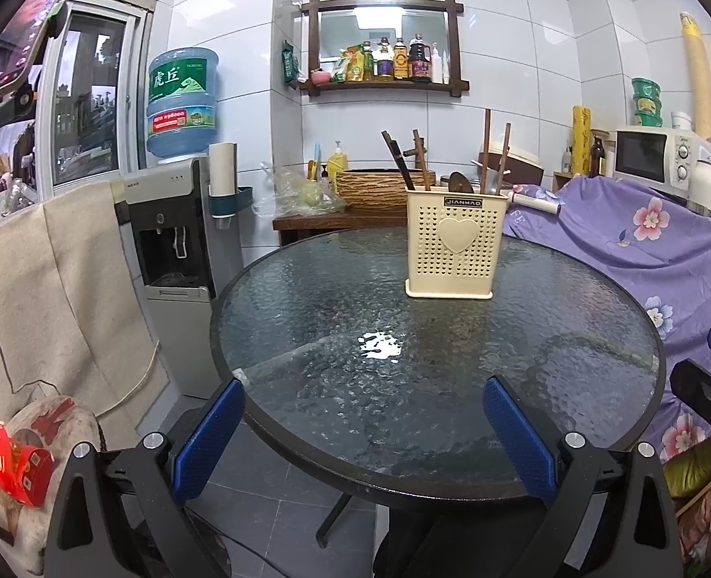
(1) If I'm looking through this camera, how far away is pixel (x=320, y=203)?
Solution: 1.035 metres.
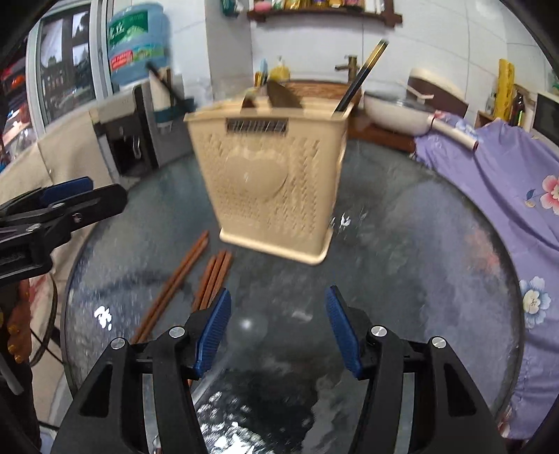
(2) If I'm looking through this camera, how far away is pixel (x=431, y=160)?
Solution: 0.550 metres.
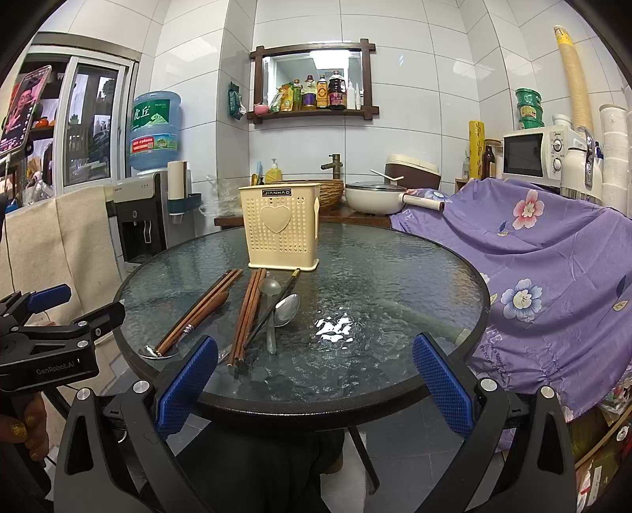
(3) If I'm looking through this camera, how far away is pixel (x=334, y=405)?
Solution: 0.174 metres.
